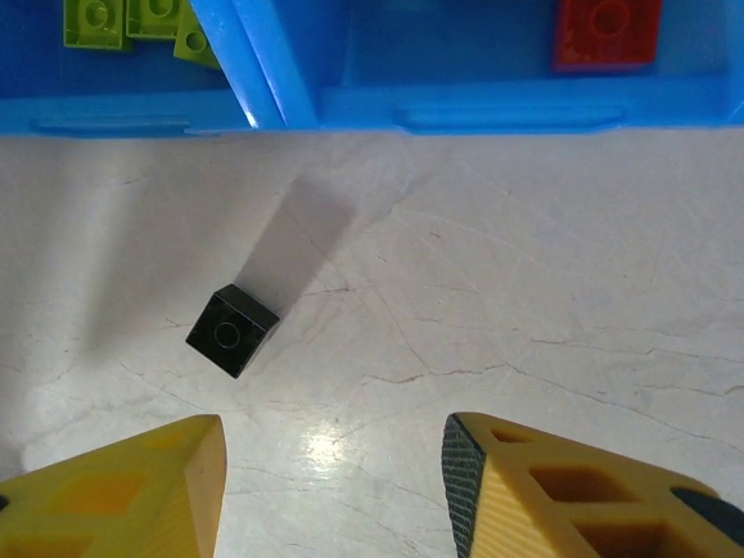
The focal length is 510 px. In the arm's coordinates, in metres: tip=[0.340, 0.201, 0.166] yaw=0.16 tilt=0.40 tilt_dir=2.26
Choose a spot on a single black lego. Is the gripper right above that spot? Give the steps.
Single black lego: pixel (231, 332)
Where the gripper would land: (400, 288)
Offset right in the picture ≈ -0.079 m
Offset up in the picture ≈ -0.020 m
Picture right, in the arm's axes = (cos(yaw), sin(yaw)) = (cos(0.16), sin(0.16)) = (0.987, 0.159)
Picture up, in the arm's axes = (-sin(yaw), cos(yaw)) = (-0.159, 0.987)
Move = offset right · picture right + offset up · picture up = -0.079 · (0.987, 0.159) + (-0.020) · (-0.159, 0.987) = (-0.075, -0.032) m
Target = tip + move = (0.340, 0.201) + (-0.075, -0.032) = (0.265, 0.169) m
Distance to move = √((-0.075)² + (-0.032)²) = 0.082 m
Lined up (within 0.02 m)? 0.082 ≥ 0.02, so no
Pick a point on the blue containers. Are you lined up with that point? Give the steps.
Blue containers: pixel (256, 57)
Where the gripper would land: (400, 288)
Offset right in the picture ≈ -0.036 m
Offset up in the picture ≈ 0.086 m
Picture right, in the arm's axes = (cos(yaw), sin(yaw)) = (cos(0.16), sin(0.16)) = (0.987, 0.159)
Picture up, in the arm's axes = (-sin(yaw), cos(yaw)) = (-0.159, 0.987)
Move = offset right · picture right + offset up · picture up = -0.036 · (0.987, 0.159) + 0.086 · (-0.159, 0.987) = (-0.049, 0.079) m
Target = tip + move = (0.340, 0.201) + (-0.049, 0.079) = (0.291, 0.280) m
Distance to move = √((-0.049)² + 0.079²) = 0.093 m
Lined up (within 0.02 m)? 0.093 ≥ 0.02, so no
